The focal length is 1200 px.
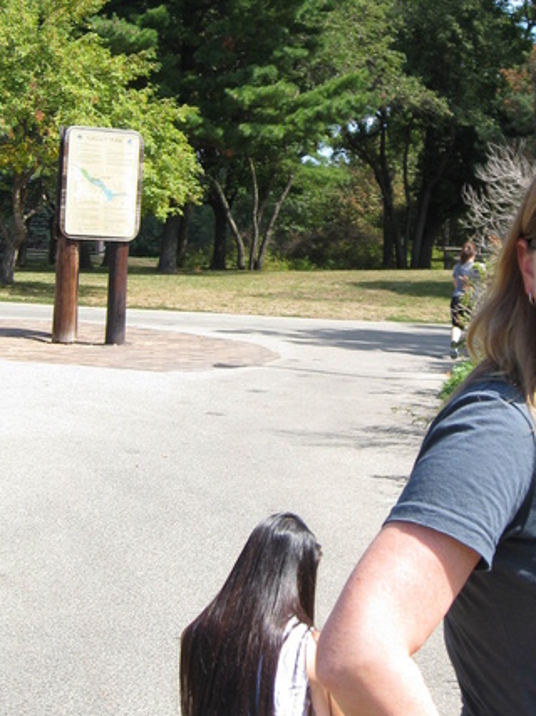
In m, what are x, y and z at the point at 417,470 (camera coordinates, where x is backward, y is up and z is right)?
(-1.57, -0.15, 0.20)

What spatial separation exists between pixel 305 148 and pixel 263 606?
112 ft

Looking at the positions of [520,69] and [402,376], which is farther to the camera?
[520,69]

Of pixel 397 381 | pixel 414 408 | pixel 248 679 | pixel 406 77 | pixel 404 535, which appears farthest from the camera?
pixel 406 77

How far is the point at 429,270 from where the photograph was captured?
40.4 meters

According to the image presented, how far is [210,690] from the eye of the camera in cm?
326

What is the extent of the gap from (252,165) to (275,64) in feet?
21.6

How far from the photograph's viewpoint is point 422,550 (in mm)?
1514

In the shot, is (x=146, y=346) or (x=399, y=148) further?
(x=399, y=148)

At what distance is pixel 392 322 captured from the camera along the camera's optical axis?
75.7 feet

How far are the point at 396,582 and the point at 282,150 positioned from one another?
115 feet

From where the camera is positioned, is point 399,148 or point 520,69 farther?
point 399,148

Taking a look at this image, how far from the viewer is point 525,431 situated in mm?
1589

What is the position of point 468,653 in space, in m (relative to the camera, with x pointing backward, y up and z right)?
(-1.72, -0.41, 0.28)

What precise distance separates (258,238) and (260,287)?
49.7ft

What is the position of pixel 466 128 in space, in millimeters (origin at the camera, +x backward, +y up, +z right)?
(-43899, 8547, 7410)

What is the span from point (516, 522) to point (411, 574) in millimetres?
176

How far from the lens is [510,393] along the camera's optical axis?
5.38 feet

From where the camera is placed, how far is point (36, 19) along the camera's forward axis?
24.7 m

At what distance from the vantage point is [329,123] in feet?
115

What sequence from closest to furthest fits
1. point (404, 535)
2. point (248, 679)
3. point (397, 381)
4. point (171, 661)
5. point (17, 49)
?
point (404, 535), point (248, 679), point (171, 661), point (397, 381), point (17, 49)

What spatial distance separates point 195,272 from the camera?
36177 mm

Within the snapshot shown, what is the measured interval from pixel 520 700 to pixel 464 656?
101 millimetres
